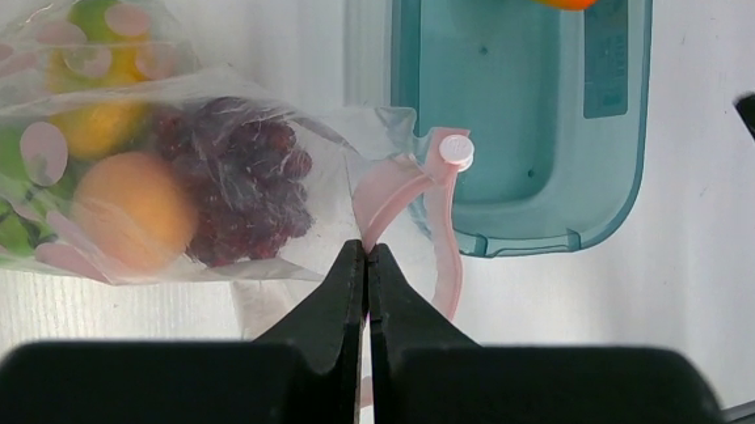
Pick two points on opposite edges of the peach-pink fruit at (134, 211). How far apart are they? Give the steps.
True span ≈ 5.6 cm
Opposite edges: (95, 244), (174, 180)
Span in pixels = sqrt((174 - 95)^2 + (244 - 180)^2) = 102 px
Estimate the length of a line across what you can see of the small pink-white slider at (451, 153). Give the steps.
True span ≈ 1.5 cm
Opposite edges: (439, 153), (472, 153)
Span in pixels = 472 - 439 = 33 px
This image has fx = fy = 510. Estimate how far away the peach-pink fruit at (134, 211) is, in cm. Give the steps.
Depth = focal length * true span / span in pixels = 510 * 5.6 / 102 = 28.0 cm
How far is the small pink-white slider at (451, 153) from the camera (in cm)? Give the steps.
Depth = focal length * true span / span in pixels = 510 * 1.5 / 33 = 23.2 cm
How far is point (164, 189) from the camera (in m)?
0.30
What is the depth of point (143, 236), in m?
0.29
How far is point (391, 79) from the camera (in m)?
0.45
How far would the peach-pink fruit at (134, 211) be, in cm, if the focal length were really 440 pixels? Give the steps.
Depth = focal length * true span / span in pixels = 440 * 5.6 / 102 = 24.2 cm
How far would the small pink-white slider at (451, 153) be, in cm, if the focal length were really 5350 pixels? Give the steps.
Depth = focal length * true span / span in pixels = 5350 * 1.5 / 33 = 243.2 cm
